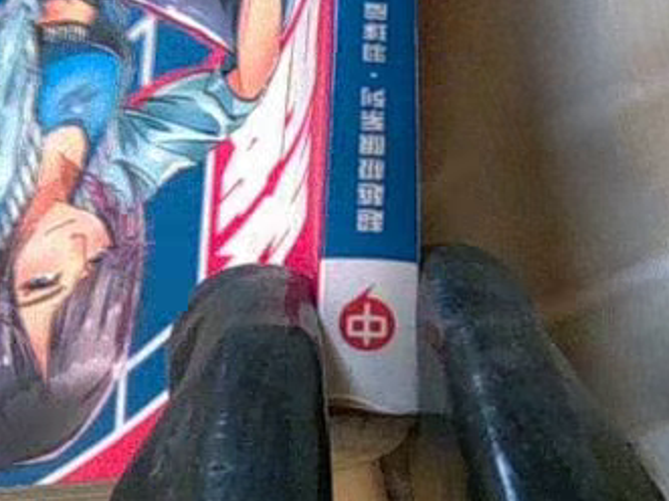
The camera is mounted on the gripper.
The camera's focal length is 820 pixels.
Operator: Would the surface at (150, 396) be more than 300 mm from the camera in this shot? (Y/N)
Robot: N
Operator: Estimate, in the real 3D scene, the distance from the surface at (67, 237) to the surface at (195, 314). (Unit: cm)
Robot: 8.2 cm
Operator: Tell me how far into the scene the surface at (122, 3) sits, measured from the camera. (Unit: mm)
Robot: 177 mm
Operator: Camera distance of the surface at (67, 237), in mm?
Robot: 161 mm
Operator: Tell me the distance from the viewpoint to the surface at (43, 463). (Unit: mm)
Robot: 143 mm
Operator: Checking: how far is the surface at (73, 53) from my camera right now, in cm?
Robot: 17.9 cm
